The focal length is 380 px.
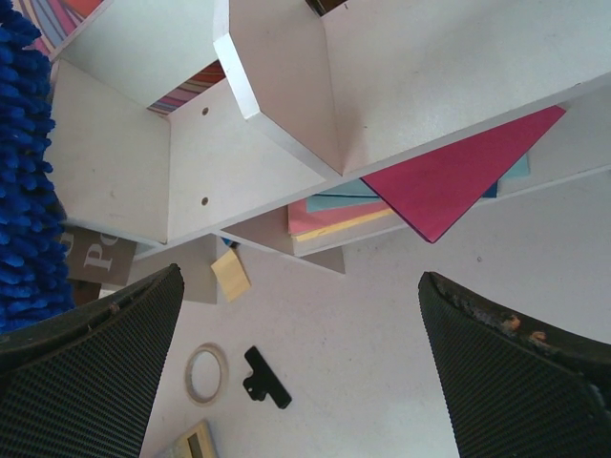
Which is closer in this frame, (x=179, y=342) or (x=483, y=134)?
(x=483, y=134)

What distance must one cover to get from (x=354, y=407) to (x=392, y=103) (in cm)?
37.1

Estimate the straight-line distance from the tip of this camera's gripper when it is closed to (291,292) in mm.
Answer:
416

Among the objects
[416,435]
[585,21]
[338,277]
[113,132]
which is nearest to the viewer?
[585,21]

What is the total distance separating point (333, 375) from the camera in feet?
1.61

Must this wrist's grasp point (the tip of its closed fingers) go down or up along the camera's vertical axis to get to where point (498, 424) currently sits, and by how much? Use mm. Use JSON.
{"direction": "down", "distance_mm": 29}

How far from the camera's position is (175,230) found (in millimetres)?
344

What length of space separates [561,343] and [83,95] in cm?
36.6

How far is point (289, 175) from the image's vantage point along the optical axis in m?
0.28

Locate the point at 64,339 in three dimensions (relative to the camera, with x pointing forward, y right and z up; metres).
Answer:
(0.079, -0.050, -0.022)

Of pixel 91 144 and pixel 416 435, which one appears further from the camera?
pixel 416 435

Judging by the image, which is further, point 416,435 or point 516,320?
point 416,435

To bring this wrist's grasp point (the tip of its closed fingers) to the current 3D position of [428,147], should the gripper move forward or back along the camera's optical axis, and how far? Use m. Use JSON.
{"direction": "forward", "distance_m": 0.083}

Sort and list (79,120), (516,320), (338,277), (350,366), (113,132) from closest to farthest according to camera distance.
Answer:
(516,320), (79,120), (113,132), (350,366), (338,277)

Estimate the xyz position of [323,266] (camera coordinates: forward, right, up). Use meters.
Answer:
(0.469, 0.023, -0.042)

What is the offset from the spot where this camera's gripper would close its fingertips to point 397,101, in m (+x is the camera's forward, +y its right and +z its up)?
(0.097, 0.062, 0.103)

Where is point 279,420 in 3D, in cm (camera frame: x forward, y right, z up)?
(51.8, -3.5, -25.8)

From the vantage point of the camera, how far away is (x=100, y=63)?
0.31m

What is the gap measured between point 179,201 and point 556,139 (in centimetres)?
32.7

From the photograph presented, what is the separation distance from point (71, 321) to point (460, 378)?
0.11 metres

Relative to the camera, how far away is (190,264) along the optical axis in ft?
2.01

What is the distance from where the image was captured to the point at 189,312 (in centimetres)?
66.8

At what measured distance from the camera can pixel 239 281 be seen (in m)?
0.62

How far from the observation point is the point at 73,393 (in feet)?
0.26

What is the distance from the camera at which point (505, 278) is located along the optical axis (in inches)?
16.11

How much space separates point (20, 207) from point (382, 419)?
1.360 ft

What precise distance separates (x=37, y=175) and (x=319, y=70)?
0.651ft
